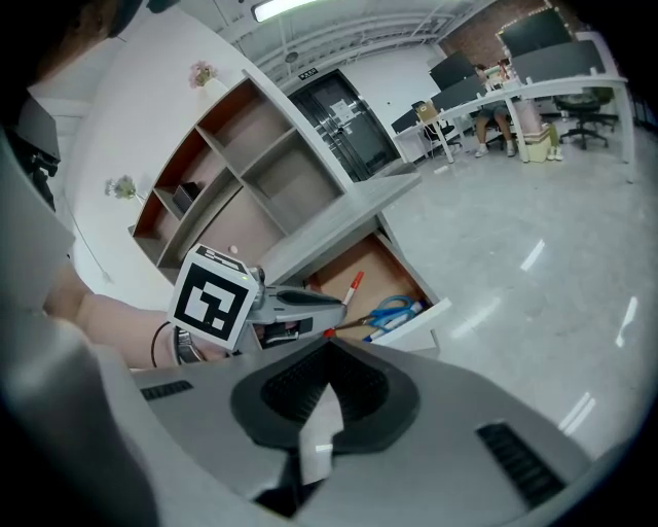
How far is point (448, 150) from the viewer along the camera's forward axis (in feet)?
5.680

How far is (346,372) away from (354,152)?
12.344 ft

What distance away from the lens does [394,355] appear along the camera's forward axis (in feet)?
0.244

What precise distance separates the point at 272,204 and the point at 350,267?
0.429m

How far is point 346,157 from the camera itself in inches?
117.03

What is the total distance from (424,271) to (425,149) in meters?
3.442

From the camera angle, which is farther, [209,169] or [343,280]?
[209,169]

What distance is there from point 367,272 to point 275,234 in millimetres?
485

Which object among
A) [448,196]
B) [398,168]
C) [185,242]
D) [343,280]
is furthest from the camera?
[398,168]

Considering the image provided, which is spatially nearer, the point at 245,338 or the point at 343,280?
the point at 245,338

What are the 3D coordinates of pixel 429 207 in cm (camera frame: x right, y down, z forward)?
(108.4, -58.4, 143.6)

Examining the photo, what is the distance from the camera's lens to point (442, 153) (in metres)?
2.297

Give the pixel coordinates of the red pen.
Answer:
(355, 287)

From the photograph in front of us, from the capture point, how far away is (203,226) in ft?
1.910

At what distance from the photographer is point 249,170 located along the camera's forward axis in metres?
0.434

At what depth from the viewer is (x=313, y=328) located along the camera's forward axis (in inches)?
6.29

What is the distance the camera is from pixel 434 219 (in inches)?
49.12

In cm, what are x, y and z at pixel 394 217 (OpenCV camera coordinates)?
(80.8, -53.9, 175.9)
